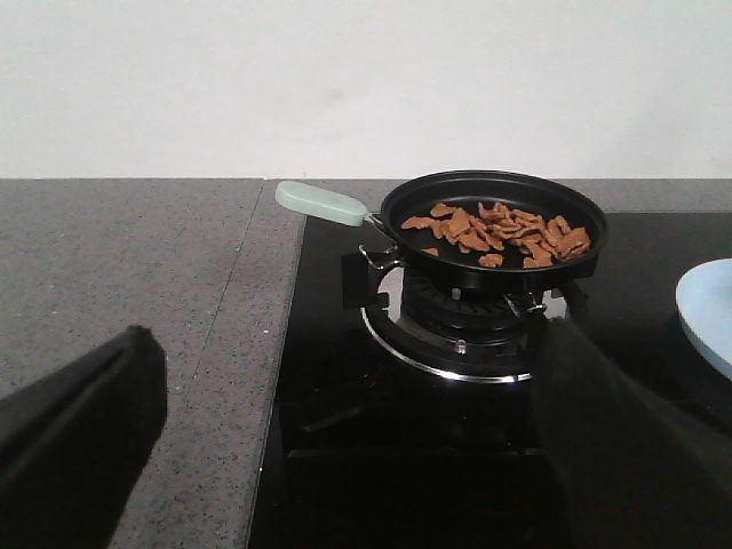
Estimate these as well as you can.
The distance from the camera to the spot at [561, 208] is 0.45 m.
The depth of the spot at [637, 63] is 0.63 m.
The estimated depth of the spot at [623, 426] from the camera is 0.08 m.
